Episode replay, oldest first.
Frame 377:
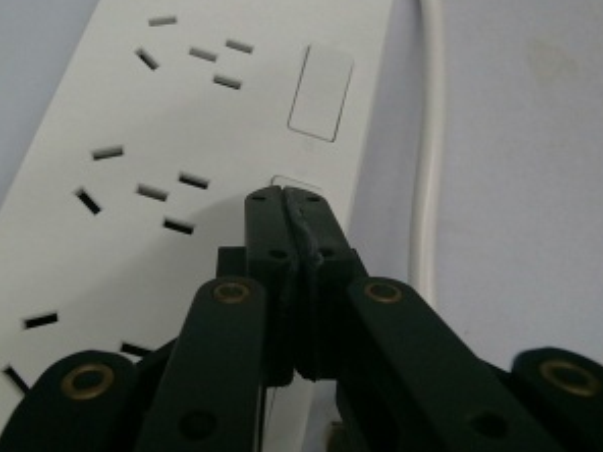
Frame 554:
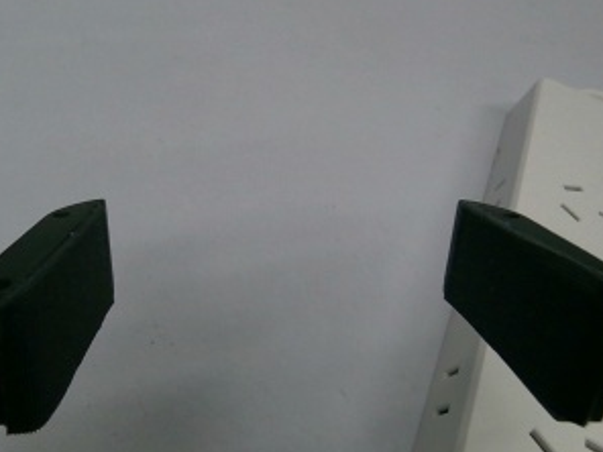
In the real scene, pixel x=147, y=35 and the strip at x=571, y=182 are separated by 0.200 m, point to point.
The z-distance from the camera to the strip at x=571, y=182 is 0.184 m.
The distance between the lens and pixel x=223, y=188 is 0.173 m.
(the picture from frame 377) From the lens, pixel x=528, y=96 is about 0.177 m away.
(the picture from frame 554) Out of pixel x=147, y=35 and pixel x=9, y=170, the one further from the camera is pixel x=147, y=35.
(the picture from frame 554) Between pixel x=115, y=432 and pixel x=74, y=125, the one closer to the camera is pixel x=115, y=432.
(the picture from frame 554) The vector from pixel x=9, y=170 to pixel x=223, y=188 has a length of 0.081 m.
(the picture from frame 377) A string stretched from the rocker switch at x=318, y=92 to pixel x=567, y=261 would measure 0.104 m.
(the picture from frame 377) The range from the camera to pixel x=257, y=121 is 0.122 m.
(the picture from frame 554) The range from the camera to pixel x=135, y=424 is 0.121 m.
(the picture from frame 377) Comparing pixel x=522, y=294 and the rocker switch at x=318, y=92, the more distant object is pixel x=522, y=294.
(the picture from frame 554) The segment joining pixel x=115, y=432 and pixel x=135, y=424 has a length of 0.006 m.
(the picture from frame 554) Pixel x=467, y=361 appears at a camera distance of 0.136 m.
